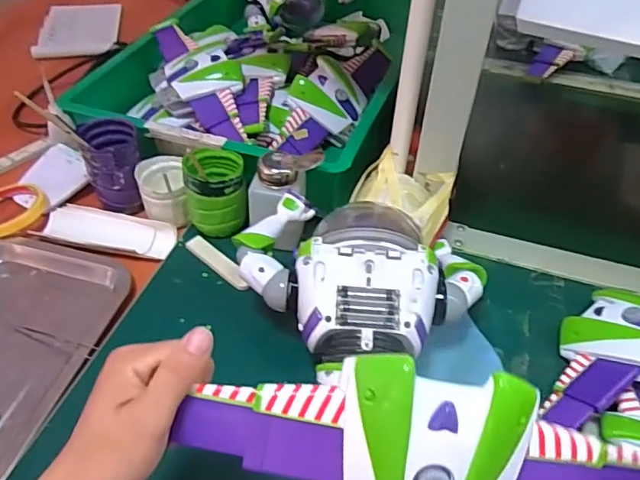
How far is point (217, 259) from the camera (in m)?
0.544
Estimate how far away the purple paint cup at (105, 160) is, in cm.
59.3
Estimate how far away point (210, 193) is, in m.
0.534
